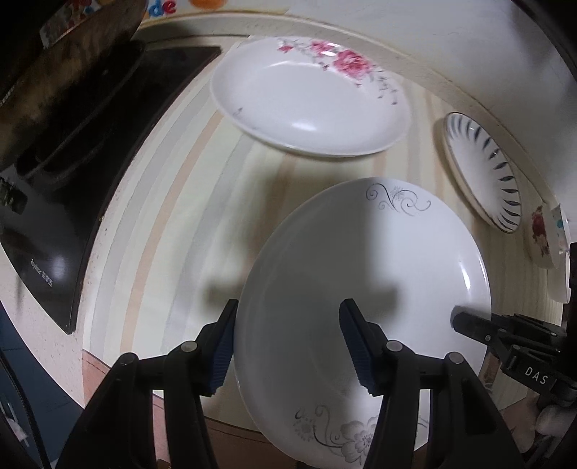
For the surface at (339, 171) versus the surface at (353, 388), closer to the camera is the surface at (353, 388).
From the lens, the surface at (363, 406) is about 11.7 centimeters away.
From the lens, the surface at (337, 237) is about 13.2 centimeters away.
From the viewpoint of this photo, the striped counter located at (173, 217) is 15.1 centimeters away.
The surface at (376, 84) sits 21.3 centimeters from the camera.
